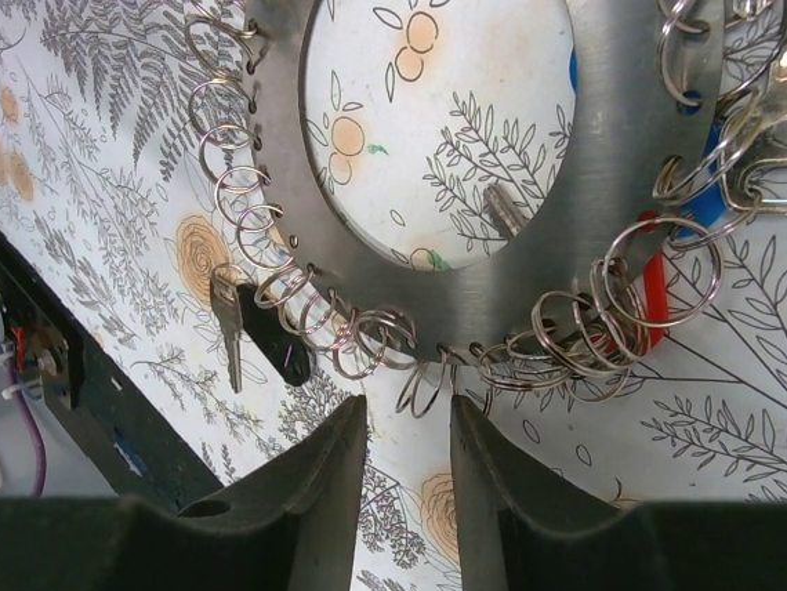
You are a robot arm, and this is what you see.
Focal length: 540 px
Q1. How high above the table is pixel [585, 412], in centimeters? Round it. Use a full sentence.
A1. Pixel [585, 412] is 0 centimetres above the table.

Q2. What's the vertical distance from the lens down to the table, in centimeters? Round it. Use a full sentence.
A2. The camera is 12 centimetres above the table.

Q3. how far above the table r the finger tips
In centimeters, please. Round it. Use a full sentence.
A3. To bring its tips level with the table, the hand must descend 2 centimetres.

